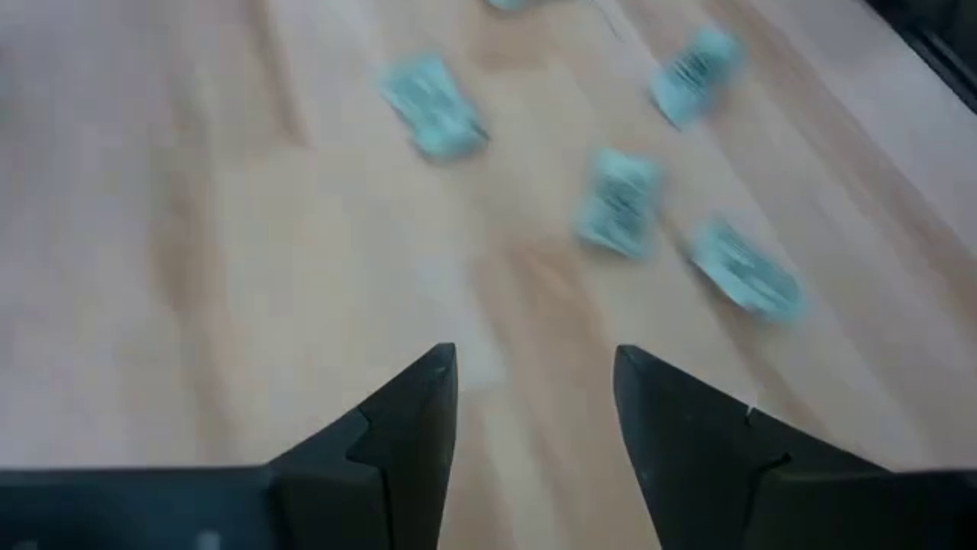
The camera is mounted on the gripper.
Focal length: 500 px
the small pale green paper sachet at (x=422, y=93), width
(1) 2.9 centimetres (2) 0.3 centimetres (3) 1.4 centimetres (4) 0.7 centimetres
Answer: 1
From the camera, how far is the small pale green paper sachet at (x=422, y=93)?
(1) 15.1 centimetres (2) 10.0 centimetres (3) 22.9 centimetres (4) 6.6 centimetres
Answer: 3
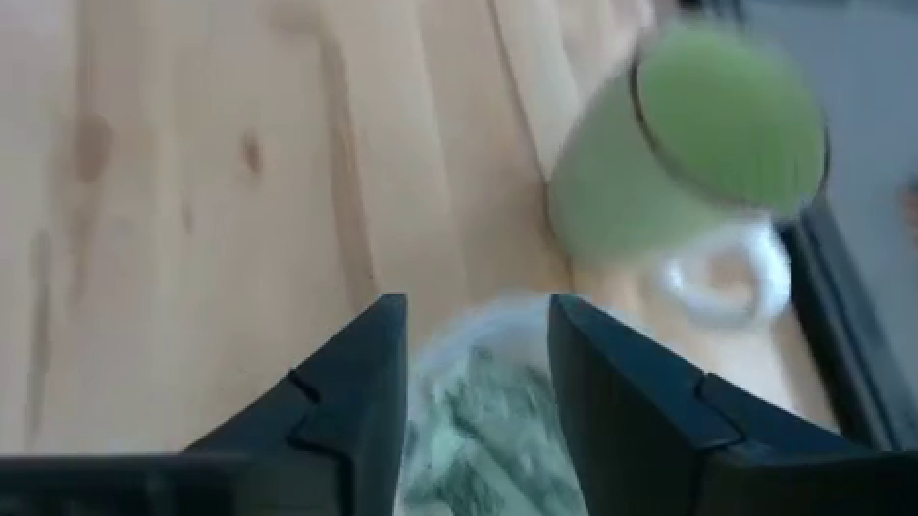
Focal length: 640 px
the green mug, width
(1) 8.6 centimetres (2) 13.8 centimetres
Answer: 1
From the camera, how far is the green mug?
(1) 24.3 centimetres (2) 14.2 centimetres (3) 41.4 centimetres
Answer: 1
